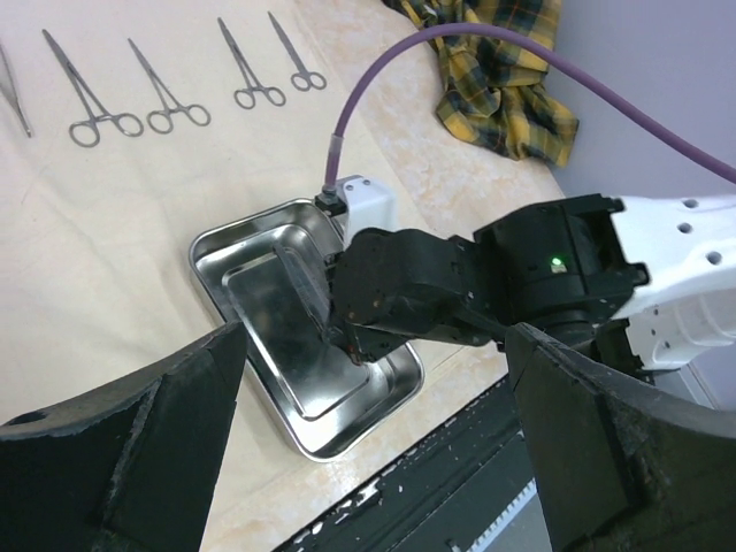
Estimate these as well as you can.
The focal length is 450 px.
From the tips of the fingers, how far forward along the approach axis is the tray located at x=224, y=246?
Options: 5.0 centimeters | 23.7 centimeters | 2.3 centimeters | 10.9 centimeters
23.7 centimeters
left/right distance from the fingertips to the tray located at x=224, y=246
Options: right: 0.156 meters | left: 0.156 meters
left: 0.156 meters
